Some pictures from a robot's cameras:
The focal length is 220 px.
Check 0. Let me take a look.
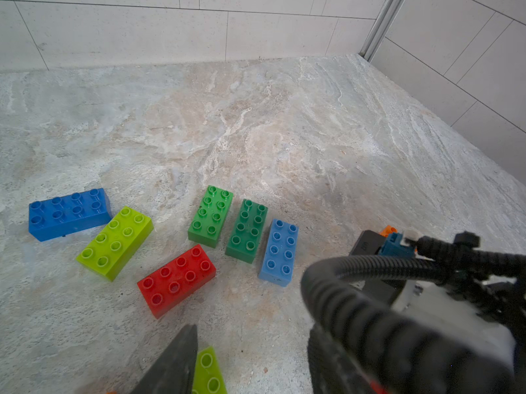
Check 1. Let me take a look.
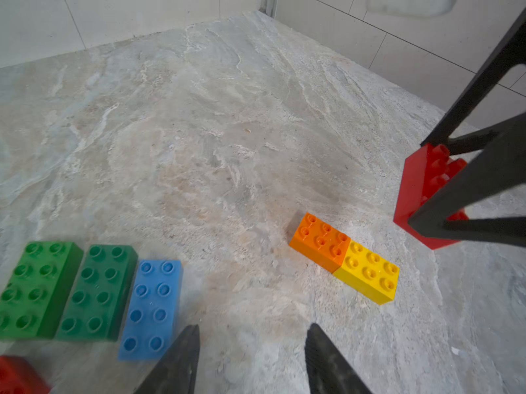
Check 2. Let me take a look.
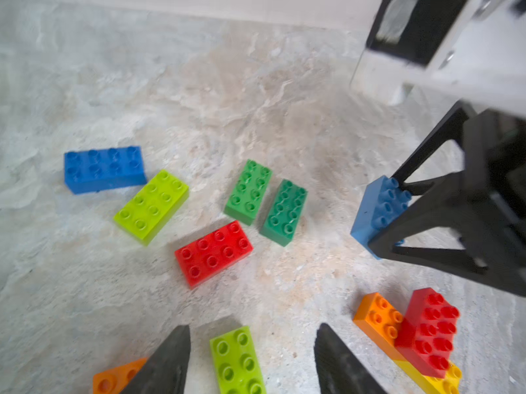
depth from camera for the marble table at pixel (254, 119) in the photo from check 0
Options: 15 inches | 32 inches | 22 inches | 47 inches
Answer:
15 inches
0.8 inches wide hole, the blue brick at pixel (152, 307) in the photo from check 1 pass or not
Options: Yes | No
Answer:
No
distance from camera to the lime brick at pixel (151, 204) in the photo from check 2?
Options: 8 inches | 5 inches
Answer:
8 inches
